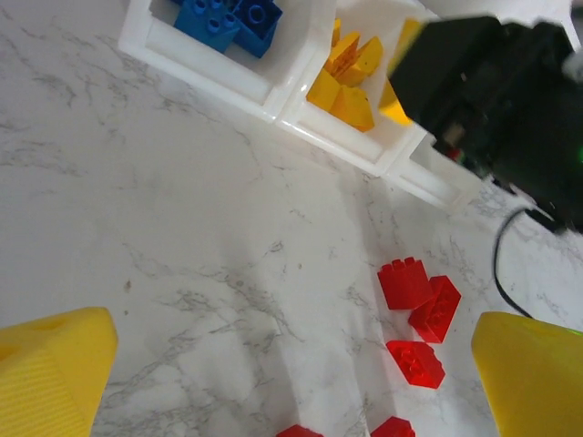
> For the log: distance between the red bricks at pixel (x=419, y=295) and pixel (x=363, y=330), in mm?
Somewhere around 61 mm.
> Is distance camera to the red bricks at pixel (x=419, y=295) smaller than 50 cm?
yes
